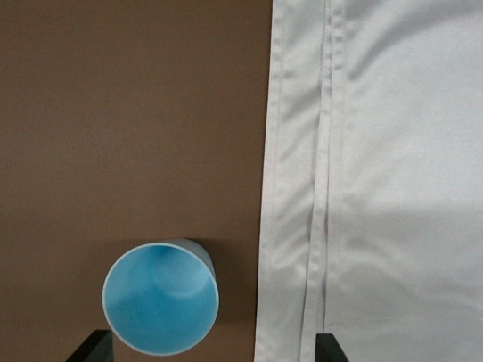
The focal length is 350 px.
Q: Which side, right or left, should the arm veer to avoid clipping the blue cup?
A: right
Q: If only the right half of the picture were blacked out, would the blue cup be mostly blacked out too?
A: no
